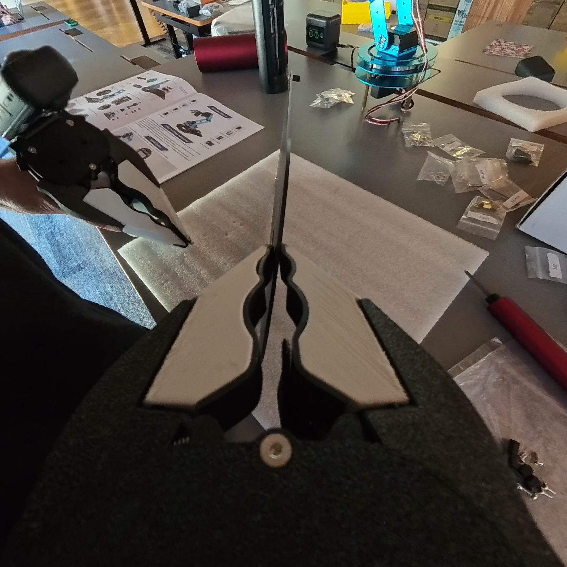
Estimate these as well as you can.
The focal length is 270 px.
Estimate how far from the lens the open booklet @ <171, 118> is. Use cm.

50 cm

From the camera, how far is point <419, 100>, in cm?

48 cm

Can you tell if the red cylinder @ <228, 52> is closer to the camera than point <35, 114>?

no

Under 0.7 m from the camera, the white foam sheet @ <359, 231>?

yes

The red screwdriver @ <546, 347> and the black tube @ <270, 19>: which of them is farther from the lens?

the black tube

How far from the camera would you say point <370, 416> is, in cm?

6 cm

